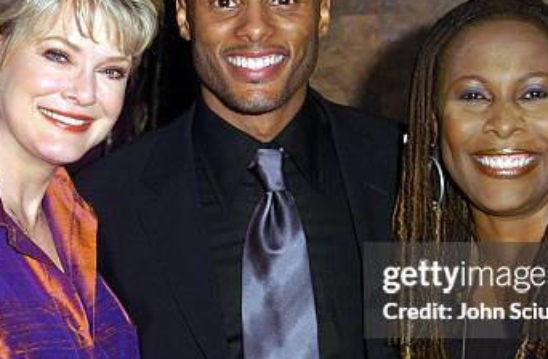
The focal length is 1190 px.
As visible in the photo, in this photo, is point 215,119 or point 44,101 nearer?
point 44,101

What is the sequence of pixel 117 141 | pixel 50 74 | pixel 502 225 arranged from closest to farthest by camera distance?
pixel 50 74 → pixel 502 225 → pixel 117 141

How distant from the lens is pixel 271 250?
2.22 m

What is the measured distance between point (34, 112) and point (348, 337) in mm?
785

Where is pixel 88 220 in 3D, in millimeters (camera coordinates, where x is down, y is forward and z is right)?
(69, 2004, -310)

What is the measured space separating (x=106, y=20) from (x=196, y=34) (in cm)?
62

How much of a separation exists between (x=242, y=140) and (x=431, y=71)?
0.44 metres

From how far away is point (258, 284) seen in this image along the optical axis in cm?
219

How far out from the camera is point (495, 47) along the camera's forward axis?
2043mm

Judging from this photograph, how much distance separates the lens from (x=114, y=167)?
2366 millimetres

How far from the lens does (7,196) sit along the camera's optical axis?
72.3 inches

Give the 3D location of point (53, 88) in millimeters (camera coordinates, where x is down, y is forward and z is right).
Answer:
(-135, 1776, -327)

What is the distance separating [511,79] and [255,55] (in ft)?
1.79

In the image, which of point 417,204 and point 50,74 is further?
point 417,204

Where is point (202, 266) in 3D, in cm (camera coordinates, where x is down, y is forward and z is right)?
(16, 220, -13)

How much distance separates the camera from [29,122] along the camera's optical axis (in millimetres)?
1783

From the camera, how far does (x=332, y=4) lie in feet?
13.8

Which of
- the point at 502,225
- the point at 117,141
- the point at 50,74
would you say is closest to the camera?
the point at 50,74

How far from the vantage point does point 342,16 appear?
4.20 meters

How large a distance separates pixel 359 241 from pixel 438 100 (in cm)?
33

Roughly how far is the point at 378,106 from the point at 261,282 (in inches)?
82.2

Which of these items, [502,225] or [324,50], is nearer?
[502,225]

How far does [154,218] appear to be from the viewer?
2258mm
